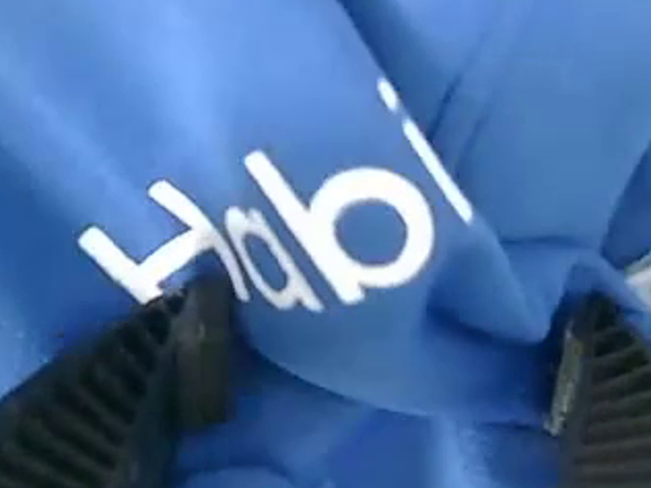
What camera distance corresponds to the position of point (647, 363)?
0.115 meters

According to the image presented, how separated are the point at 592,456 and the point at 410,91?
0.045 meters

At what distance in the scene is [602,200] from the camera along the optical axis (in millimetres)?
121

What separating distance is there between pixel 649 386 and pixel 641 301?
1.8 cm

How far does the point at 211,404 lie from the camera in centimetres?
12.3

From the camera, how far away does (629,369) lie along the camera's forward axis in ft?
0.382

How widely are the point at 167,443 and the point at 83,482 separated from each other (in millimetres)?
24

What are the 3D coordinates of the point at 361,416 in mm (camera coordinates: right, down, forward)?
(5, 25, 140)

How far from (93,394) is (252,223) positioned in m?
0.029

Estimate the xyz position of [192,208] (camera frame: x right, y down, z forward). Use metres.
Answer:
(-0.017, -0.004, 0.120)

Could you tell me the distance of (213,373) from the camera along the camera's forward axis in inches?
4.81

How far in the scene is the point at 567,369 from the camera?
0.399 feet

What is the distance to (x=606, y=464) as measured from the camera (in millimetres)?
100

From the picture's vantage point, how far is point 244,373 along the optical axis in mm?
134

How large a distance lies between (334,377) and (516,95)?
0.044m

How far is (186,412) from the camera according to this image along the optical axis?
12.2cm

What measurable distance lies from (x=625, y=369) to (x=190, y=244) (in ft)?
0.182

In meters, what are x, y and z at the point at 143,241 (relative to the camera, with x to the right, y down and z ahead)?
(-0.024, 0.000, 0.124)
